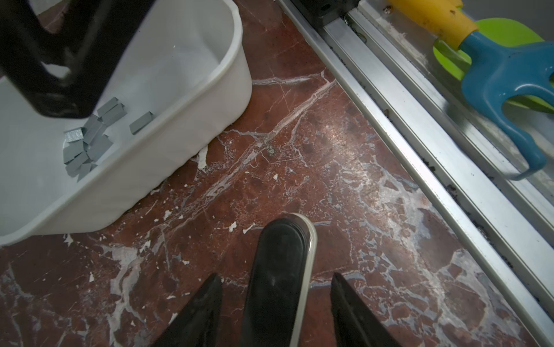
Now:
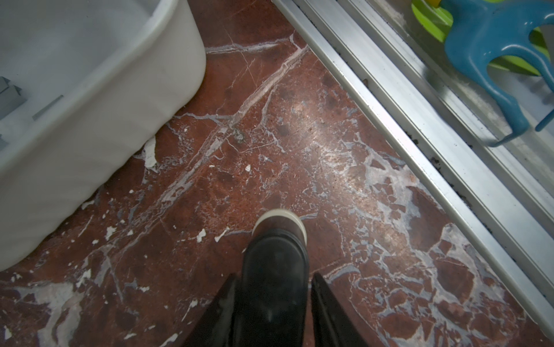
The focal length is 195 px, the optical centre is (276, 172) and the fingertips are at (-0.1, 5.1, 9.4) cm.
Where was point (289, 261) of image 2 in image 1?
[292, 243]
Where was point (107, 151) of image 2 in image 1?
[175, 153]
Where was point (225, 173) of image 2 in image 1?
[257, 179]
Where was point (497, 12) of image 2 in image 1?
[514, 56]
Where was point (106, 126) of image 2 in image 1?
[179, 135]
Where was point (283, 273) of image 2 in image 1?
[287, 251]
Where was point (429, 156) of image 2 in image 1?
[446, 183]
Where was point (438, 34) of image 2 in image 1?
[457, 73]
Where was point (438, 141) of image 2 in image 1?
[454, 170]
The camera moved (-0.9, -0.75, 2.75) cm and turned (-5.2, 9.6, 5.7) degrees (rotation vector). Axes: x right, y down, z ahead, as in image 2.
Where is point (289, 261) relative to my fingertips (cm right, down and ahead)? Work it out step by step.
Match in image 1: (292, 243)
Lens distortion: small
Without the rotation = (292, 243) rotated by (5.2, -9.6, -5.7) degrees = (265, 223)
Disparity in y = 223 - 261 = -38 px
Pixels from centre = 223 - 172 = 51 px
Depth = (focal length × move down - pixels from centre × move ahead) / disparity = (195 × (-0.75) - 51 × 2.75) / (-38) = (-146.25 - 140.25) / (-38) = -286.5 / (-38) = 7.5 cm
Right of the camera ≈ 0.5 cm
Down from the camera ≈ 3.2 cm
From the fingertips = (right, down, depth) - fingertips = (0.5, 3.2, 7.5) - (-0.1, 5.1, 9.4) = (0.6, -1.9, -1.9) cm
Would closing now pinch that exact spot? no
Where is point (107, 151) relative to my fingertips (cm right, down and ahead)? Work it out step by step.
Match in image 1: (175, 153)
Lens distortion: small, but non-square pixels can throw off triangulation
Depth by eye ≈ 12.2 cm
Right of the camera = (x - centre x) × depth / focal length = (107 - 276) × 12.2 / 195 = -10.6 cm
Down from the camera = (y - centre y) × depth / focal length = (151 - 172) × 12.2 / 195 = -1.3 cm
From the fingertips = (right, down, depth) - fingertips = (-10.6, -1.3, 12.2) - (-0.1, 5.1, 9.4) = (-10.5, -6.4, 2.8) cm
Would closing now pinch that exact spot? no
